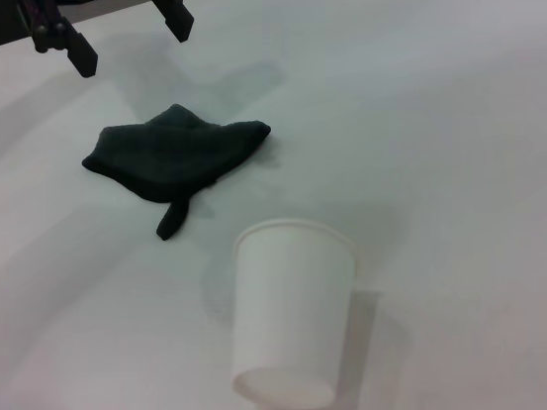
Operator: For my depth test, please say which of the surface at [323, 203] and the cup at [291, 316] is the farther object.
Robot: the surface at [323, 203]
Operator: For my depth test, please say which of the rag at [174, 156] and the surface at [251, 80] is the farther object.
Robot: the surface at [251, 80]
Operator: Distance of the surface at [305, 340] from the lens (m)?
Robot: 0.299 meters
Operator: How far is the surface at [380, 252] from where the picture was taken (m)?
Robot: 0.400 meters
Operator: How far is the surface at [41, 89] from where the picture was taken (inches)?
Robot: 24.7 inches
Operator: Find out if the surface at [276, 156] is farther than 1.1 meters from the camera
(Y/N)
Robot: N
